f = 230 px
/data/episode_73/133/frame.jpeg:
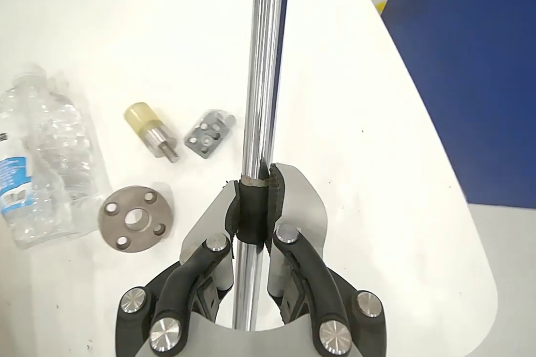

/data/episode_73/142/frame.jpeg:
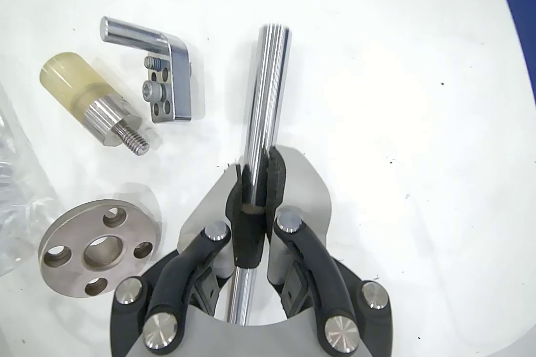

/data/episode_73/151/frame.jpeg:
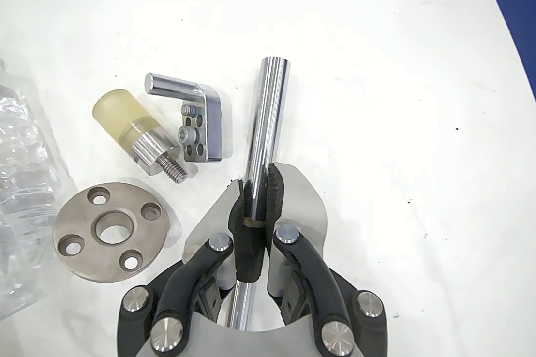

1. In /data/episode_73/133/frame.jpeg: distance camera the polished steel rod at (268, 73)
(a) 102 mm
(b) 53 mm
a
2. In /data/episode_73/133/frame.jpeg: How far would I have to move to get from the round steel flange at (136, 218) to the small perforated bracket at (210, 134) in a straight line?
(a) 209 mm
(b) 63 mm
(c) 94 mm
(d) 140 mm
c
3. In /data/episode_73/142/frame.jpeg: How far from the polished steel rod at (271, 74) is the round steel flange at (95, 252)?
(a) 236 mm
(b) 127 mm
b
